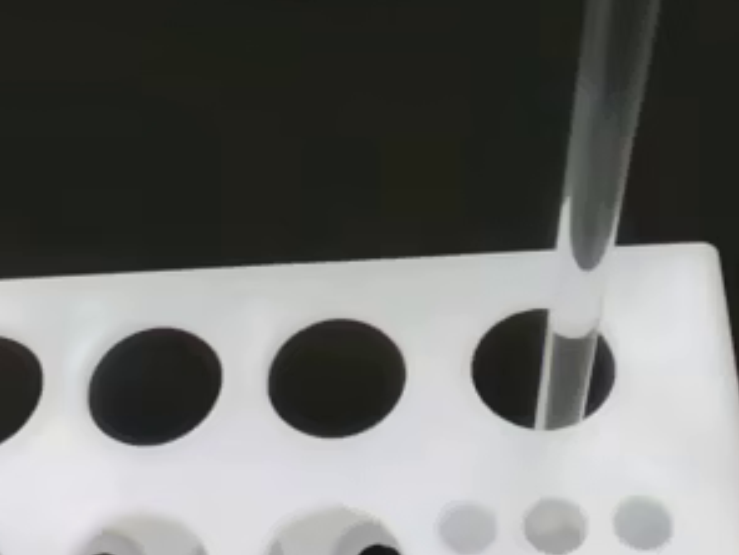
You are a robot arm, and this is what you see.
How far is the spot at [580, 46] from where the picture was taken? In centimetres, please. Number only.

37.8

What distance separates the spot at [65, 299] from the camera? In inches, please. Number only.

9.6

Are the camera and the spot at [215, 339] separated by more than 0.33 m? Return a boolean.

false

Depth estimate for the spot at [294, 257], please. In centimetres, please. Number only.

35.2

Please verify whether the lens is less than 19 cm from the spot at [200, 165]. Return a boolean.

false

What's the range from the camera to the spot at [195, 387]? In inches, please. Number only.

13.4

